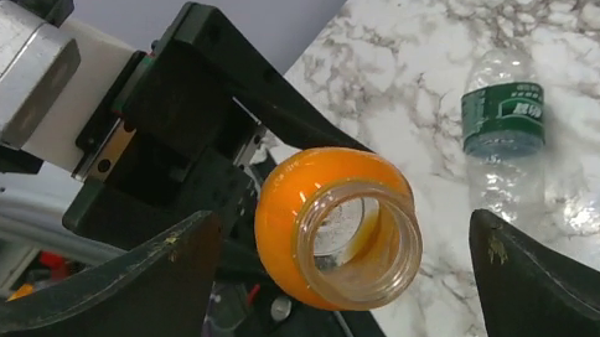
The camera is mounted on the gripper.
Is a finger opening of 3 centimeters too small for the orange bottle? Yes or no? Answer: Yes.
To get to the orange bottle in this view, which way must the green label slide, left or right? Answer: Left.
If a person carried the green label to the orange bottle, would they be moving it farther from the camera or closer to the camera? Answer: Closer.
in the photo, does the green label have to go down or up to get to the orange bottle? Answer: Down.
